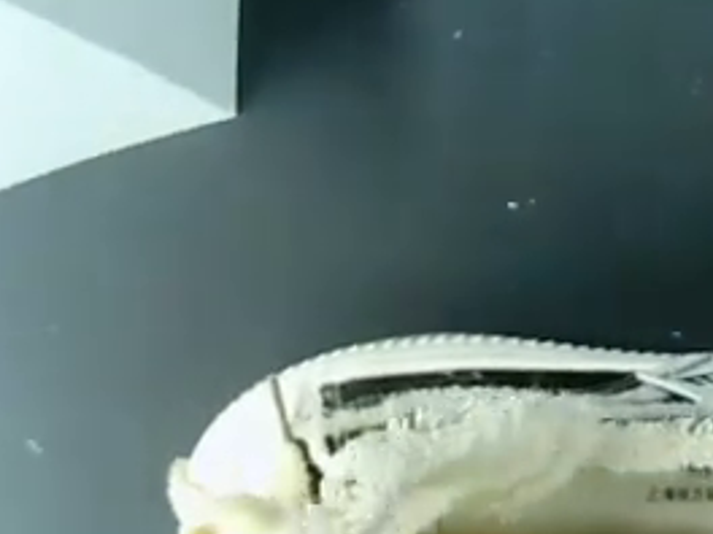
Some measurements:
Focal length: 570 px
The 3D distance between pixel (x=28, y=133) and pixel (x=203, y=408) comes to 0.156 m.
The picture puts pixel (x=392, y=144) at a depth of 0.230 m.
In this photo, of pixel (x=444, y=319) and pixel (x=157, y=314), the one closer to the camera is pixel (x=444, y=319).
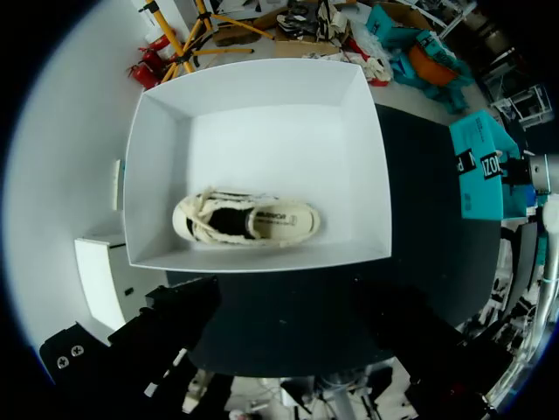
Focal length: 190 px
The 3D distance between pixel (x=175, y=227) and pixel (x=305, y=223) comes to 0.238 m.
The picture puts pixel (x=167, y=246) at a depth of 0.315 m.
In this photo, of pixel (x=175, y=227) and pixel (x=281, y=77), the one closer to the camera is pixel (x=281, y=77).
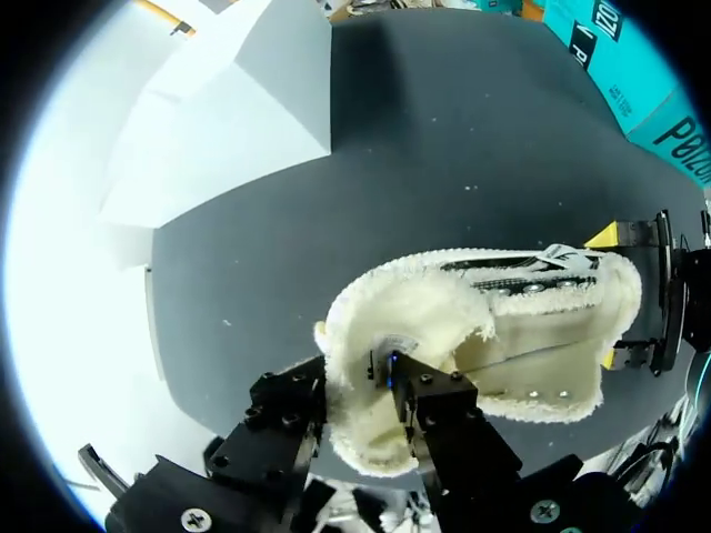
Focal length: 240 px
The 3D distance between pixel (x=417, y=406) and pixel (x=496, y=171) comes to 0.190 m.
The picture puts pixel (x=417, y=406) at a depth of 0.070 m.
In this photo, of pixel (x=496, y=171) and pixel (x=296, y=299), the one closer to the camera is pixel (x=496, y=171).
